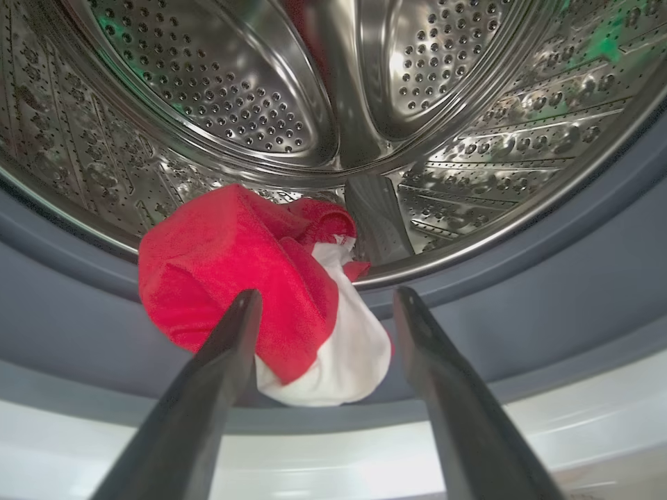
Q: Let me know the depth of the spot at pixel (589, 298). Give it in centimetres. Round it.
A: 14 centimetres
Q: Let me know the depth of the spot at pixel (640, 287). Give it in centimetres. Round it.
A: 12 centimetres
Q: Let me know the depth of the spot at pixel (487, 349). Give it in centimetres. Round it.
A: 16 centimetres
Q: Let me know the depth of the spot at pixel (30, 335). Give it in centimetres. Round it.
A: 13 centimetres
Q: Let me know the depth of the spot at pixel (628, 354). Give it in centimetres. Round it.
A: 12 centimetres
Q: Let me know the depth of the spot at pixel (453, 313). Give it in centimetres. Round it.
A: 18 centimetres
